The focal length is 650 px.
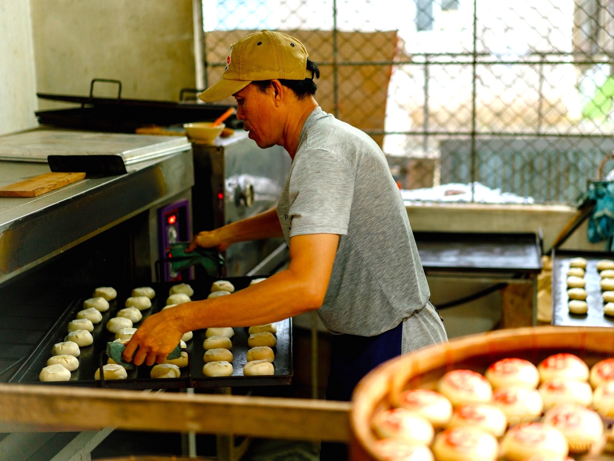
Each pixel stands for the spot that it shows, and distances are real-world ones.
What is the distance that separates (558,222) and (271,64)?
2532mm

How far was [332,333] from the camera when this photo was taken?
1838mm

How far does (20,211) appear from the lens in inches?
58.0

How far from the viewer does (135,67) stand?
3667 mm

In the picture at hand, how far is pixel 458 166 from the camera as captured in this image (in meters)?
5.56

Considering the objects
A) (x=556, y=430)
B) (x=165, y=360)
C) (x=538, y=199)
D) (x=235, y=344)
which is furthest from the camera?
(x=538, y=199)

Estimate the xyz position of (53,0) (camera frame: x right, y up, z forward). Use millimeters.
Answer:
(-1268, 1153, 3261)

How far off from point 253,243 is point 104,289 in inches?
42.6

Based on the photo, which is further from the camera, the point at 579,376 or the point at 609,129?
the point at 609,129

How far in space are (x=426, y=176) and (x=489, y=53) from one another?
4.47 ft

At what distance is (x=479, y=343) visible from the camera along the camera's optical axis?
982 millimetres

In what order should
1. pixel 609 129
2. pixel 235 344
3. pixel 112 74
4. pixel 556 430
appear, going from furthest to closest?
pixel 609 129
pixel 112 74
pixel 235 344
pixel 556 430

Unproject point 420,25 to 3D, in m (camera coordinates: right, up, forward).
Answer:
(1.17, 2.11, 6.68)

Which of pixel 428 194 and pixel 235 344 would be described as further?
pixel 428 194

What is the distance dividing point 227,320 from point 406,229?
0.53 metres

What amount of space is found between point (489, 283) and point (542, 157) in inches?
79.3

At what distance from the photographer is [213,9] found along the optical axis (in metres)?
3.85

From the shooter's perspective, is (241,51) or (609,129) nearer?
(241,51)

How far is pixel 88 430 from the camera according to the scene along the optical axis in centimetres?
189

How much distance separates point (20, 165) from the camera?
205cm

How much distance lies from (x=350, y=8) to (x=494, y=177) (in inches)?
96.4

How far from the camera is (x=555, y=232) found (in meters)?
3.60

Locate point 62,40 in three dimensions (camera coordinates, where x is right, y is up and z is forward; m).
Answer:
(-1.25, 0.98, 3.34)
